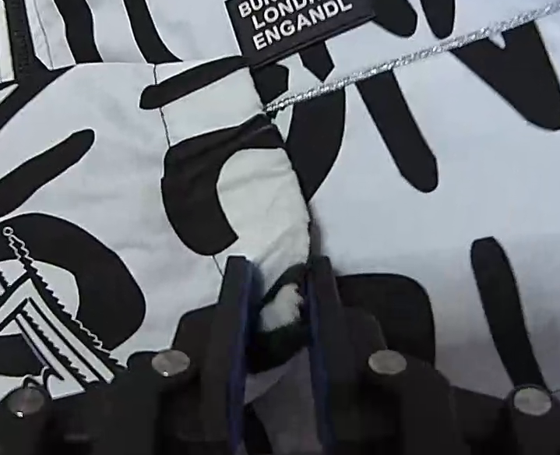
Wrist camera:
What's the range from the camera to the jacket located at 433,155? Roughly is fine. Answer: The camera sees the jacket located at 433,155 at a depth of 131 mm.
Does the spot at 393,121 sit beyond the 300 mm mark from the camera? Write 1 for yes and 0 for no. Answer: 0
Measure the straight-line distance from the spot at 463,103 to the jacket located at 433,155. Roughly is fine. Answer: The actual distance between the spot at 463,103 and the jacket located at 433,155 is close to 18 mm.
